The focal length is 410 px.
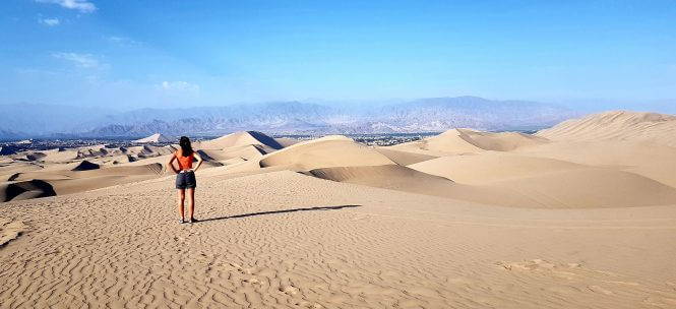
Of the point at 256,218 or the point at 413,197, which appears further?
the point at 413,197

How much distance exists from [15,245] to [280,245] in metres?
4.71

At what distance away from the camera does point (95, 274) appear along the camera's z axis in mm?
6059

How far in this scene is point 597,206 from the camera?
68.2 ft

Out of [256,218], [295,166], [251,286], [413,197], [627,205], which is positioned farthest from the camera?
[295,166]

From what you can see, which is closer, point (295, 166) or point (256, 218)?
point (256, 218)

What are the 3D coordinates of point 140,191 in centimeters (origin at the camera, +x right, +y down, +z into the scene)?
(-815, 153, 1711)

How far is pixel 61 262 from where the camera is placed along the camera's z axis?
6555mm

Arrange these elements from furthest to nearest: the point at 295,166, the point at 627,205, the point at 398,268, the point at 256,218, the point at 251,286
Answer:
the point at 295,166 → the point at 627,205 → the point at 256,218 → the point at 398,268 → the point at 251,286

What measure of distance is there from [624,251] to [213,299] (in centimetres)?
848

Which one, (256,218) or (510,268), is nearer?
(510,268)

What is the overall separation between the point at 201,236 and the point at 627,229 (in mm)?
11418

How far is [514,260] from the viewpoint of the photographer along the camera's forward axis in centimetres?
766

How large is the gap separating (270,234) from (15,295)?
4.68 metres

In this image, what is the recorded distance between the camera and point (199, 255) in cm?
719

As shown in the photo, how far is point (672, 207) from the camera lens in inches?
627

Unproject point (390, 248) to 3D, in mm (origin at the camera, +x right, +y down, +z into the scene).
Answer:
(1068, 1899, 8359)

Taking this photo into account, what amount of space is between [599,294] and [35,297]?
24.7 feet

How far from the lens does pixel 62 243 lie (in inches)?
304

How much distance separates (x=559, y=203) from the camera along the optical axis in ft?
68.2

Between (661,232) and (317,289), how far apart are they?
10491 mm

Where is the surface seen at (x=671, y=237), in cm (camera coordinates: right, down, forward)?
(843, 210, 1047)

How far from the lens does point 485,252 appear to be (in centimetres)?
833
